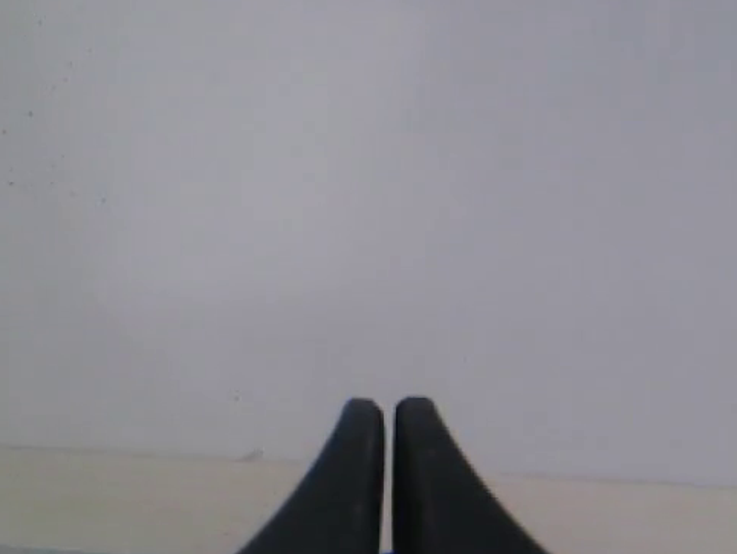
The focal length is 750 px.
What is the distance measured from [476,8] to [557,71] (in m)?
0.082

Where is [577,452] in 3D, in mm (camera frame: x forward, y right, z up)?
(706, 195, -163)

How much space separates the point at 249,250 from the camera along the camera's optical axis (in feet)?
2.275

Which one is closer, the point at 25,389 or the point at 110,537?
the point at 110,537

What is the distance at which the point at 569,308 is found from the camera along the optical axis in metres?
0.663

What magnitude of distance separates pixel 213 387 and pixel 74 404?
147mm

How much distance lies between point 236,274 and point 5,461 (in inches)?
12.32

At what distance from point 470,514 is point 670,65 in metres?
0.581

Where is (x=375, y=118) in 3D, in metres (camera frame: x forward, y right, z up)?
(0.637, 0.006, 0.135)

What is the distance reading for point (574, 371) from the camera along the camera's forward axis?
681mm

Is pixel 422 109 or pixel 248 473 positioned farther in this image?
pixel 248 473

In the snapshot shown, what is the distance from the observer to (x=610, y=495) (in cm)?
69.0

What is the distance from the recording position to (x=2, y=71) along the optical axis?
2.217 ft

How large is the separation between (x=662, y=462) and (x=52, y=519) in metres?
0.547

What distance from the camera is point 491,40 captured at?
1.971 feet

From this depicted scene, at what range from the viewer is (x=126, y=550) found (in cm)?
63.5

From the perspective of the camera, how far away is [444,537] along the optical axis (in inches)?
3.23

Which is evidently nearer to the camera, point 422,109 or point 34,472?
point 422,109

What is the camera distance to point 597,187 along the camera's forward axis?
626 mm

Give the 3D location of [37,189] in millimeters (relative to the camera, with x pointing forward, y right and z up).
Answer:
(707, -303, 81)

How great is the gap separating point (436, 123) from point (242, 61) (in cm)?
17.3
